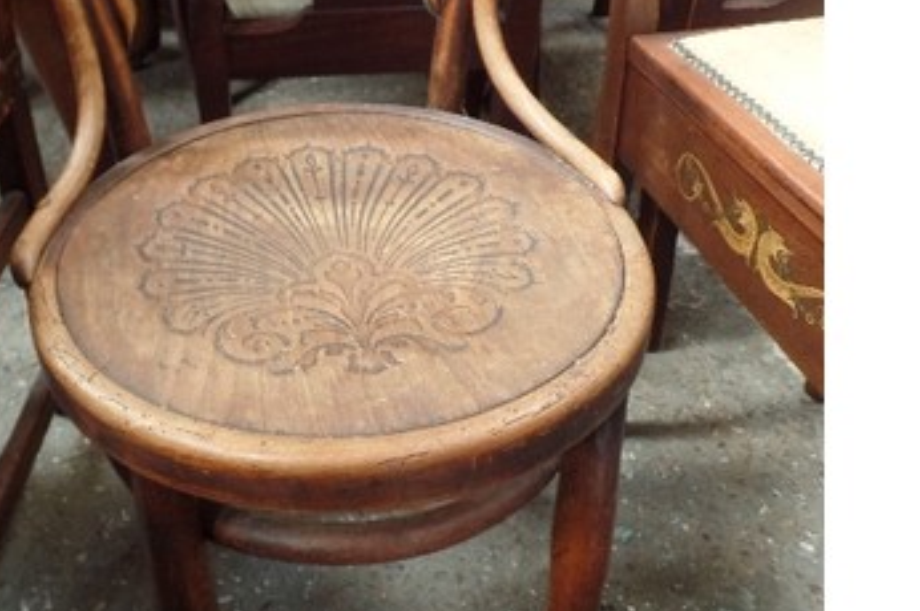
Input: Tell me the distance from the viewpoint to pixel [501, 211]. No need to be exact.
Output: The camera sees pixel [501, 211] at a depth of 0.90 metres.
Input: Which is further off, pixel [591, 354] or pixel [690, 383]?
Output: Given pixel [591, 354] and pixel [690, 383], the farther one from the lens is pixel [690, 383].
Input: Camera distance of the wooden chair seat at [341, 320]? No need to be exact.
Output: Measured from the camera, the wooden chair seat at [341, 320] is 0.81 metres away.
Input: what depth is pixel [437, 176] at
No need to be exact.
Output: From where the picture was taken, pixel [437, 176] is about 0.95 metres away.
Input: how far apart pixel [690, 383] and the wooden chair seat at [341, 320]
No need to be exact.
Output: As the crow flies, pixel [690, 383] to the wooden chair seat at [341, 320] is 0.71 metres.
